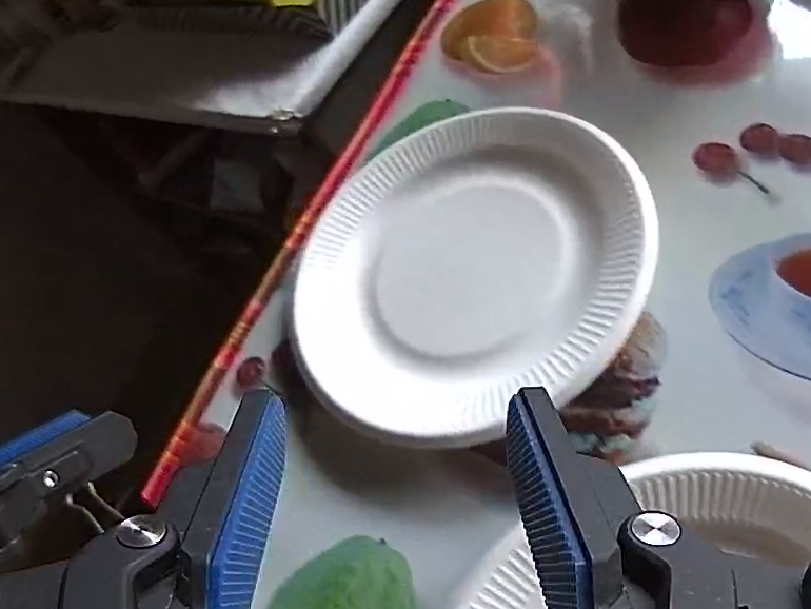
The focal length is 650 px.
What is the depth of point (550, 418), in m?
0.104
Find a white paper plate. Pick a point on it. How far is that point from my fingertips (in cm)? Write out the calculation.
Where the fingertips would meet: at (395, 417), depth ≈ 12.9 cm
White paper plate: at (487, 256), depth ≈ 29.5 cm
Forward = object depth − fingertip depth = 29.5 − 12.9 = 16.6 cm
Right of the fingertips ≈ 4.3 cm
Down from the fingertips ≈ -2.8 cm
Distance = √(forward² + right² + down²) = √(16.6² + 4.3² + (-2.8)²) = 17.4 cm
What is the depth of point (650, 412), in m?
0.229
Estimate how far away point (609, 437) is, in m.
0.232
